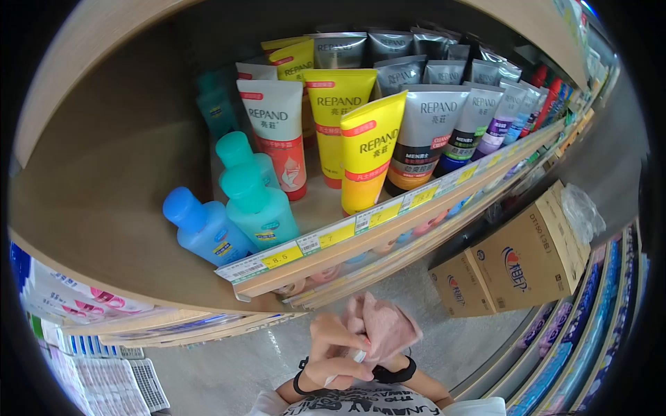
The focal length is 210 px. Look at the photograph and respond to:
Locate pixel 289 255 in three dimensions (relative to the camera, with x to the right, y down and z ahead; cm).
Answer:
(-3.9, 4.7, 19.1)

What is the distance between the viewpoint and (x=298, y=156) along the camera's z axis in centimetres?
18.1

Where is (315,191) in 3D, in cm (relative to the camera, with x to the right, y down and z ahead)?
(-1.8, -1.6, 24.3)

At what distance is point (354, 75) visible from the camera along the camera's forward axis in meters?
0.136

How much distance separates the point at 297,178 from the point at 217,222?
93 millimetres

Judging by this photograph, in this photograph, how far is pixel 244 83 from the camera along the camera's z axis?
5.00 inches

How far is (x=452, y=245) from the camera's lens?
1619 mm

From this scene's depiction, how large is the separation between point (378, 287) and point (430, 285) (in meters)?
0.392

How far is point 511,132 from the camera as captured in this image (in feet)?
0.779

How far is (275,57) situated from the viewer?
6.35 inches

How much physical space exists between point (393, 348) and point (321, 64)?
395 millimetres

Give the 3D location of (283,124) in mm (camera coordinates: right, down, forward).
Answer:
(-35, -59, 146)

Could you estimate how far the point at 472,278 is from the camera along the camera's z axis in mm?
953

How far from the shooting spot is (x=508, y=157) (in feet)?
0.865

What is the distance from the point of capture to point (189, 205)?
0.353 feet

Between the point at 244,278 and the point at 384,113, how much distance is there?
0.186 meters
